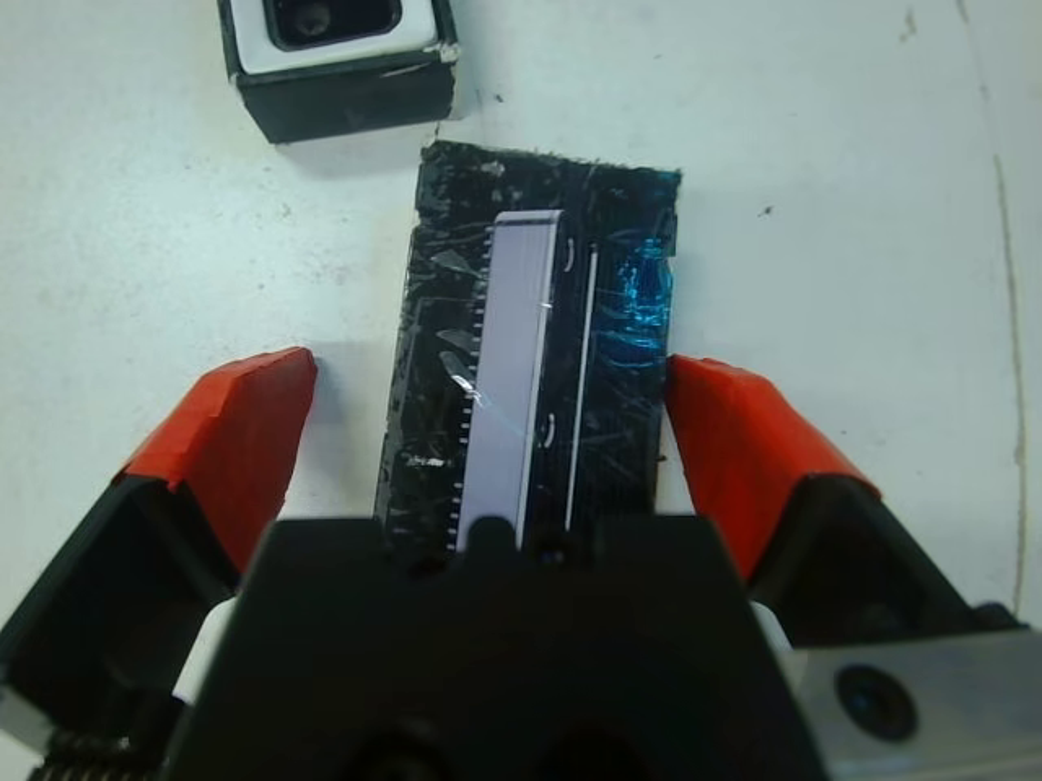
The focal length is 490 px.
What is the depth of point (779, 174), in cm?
13.0
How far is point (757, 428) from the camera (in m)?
0.08
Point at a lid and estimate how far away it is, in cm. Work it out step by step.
Pixel: (528, 376)
Endpoints: (400, 342), (663, 377)
Apparent size = sqrt((663 - 400)^2 + (377 - 342)^2) = 265 px
True size ≈ 5.3 cm
Depth = focal length * true size / apparent size = 490 * 5.3 / 265 = 9.8 cm
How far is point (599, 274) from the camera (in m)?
0.10
